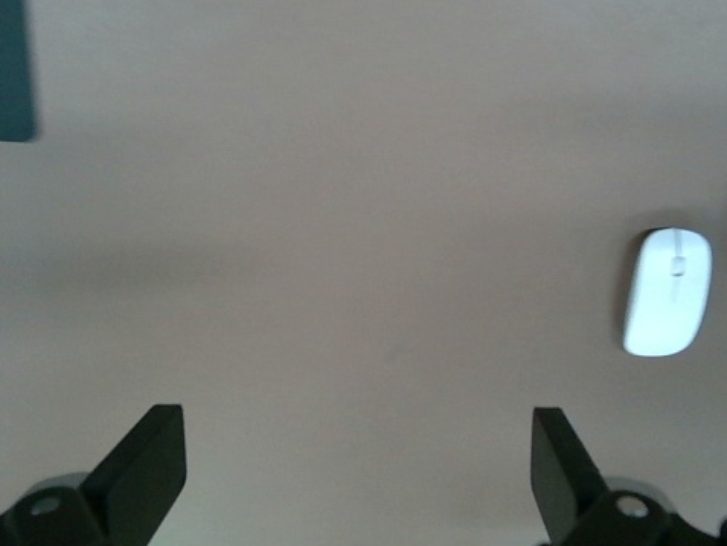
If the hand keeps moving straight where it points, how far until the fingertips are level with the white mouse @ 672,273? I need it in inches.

~11.8 in.

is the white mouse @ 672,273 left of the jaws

No.

